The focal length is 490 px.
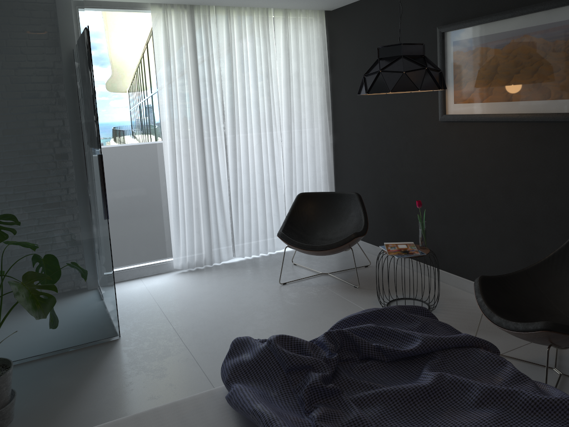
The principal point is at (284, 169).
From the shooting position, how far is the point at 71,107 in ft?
10.2

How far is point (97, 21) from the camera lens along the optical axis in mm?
4300

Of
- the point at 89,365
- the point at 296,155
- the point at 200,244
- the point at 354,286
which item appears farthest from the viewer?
the point at 296,155

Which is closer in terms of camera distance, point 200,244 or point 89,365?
point 89,365

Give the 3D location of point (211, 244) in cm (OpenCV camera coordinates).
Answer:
(-71, 73, 480)

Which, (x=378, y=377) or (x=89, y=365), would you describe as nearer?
(x=378, y=377)

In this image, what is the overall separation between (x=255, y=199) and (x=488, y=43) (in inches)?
103

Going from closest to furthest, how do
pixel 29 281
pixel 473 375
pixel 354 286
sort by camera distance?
1. pixel 473 375
2. pixel 29 281
3. pixel 354 286

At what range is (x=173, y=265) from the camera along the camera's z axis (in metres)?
4.74

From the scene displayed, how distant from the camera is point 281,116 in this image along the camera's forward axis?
5044mm

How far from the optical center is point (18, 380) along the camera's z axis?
2.91 meters

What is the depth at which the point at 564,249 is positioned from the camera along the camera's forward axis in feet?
9.52

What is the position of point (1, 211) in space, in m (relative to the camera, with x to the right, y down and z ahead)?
(-1.72, 0.26, 2.99)

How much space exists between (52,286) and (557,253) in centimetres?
278

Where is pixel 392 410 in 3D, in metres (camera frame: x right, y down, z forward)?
(0.35, 0.78, 1.59)

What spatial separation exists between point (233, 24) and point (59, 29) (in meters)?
1.97

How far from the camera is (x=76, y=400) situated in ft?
8.75

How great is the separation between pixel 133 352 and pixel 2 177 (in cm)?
136

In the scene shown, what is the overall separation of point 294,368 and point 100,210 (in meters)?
2.02

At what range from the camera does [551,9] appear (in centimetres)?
297

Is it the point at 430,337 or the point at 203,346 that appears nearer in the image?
the point at 430,337

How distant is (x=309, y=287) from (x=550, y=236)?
187 centimetres

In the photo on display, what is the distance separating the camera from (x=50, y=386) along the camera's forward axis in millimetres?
2825
